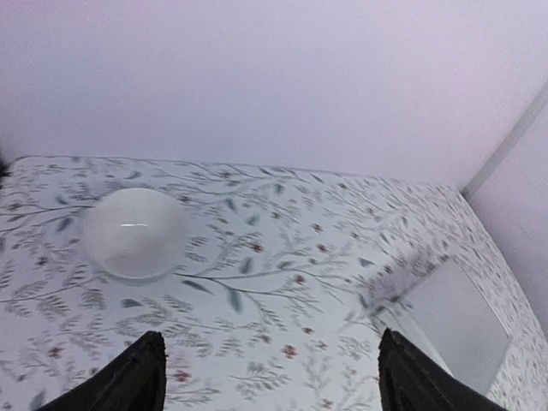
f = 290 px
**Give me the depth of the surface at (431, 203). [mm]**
667 millimetres

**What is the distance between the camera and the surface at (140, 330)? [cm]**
27.3 centimetres

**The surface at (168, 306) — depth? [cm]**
30.3 centimetres

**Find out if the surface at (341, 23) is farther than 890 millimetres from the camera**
No

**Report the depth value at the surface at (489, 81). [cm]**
49.8 centimetres

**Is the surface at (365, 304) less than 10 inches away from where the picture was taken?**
No

